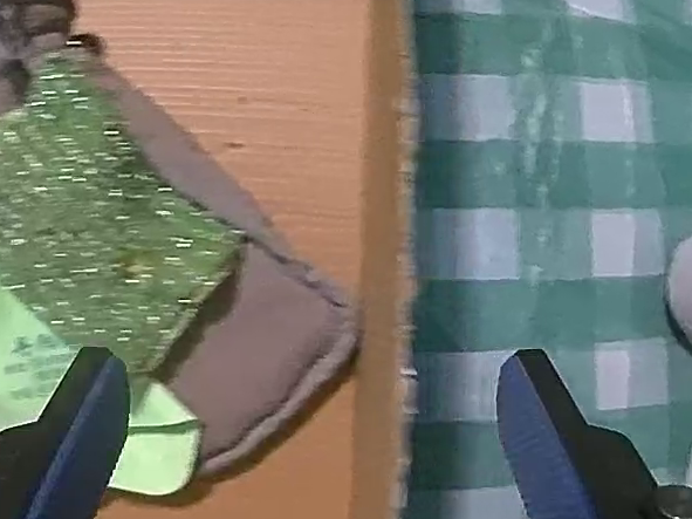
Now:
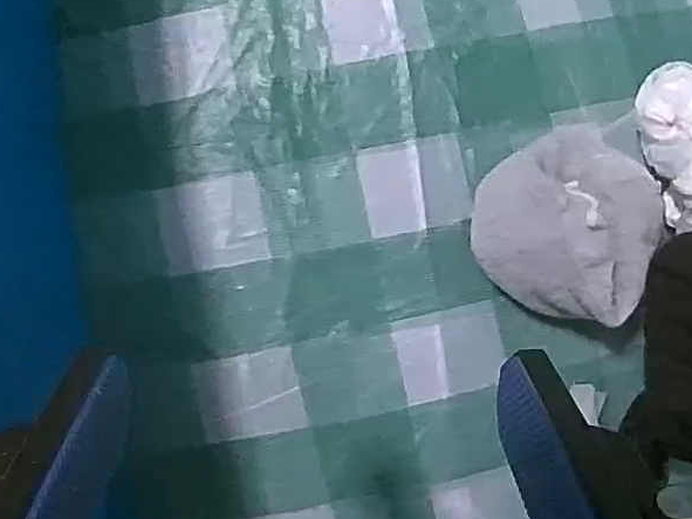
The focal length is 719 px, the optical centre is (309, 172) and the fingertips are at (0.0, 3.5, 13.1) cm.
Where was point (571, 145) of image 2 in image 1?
out of view
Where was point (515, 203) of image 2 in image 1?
out of view
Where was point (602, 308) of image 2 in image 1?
out of view
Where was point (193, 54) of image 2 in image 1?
[482, 108]
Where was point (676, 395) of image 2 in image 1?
out of view
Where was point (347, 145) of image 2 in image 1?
[585, 203]
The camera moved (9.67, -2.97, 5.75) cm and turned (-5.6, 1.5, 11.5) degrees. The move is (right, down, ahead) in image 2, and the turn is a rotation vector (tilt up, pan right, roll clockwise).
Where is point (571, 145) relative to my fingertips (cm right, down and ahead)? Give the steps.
Match in image 1: out of view, so can't triangulate
Depth: about 20.9 cm
Right of the camera: about 8.0 cm
Down from the camera: about -0.8 cm
Offset = (right, down, depth) - fingertips = (8.0, -0.8, 20.9) - (0.0, 3.5, 13.1) = (8.0, -4.3, 7.8) cm
Between the fingers? no
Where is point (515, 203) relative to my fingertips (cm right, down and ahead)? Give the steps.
Match in image 1: out of view, so can't triangulate
Depth: about 20.6 cm
Right of the camera: about 6.1 cm
Down from the camera: about 0.9 cm
Offset = (right, down, depth) - fingertips = (6.1, 0.9, 20.6) - (0.0, 3.5, 13.1) = (6.1, -2.6, 7.5) cm
Between the fingers? no
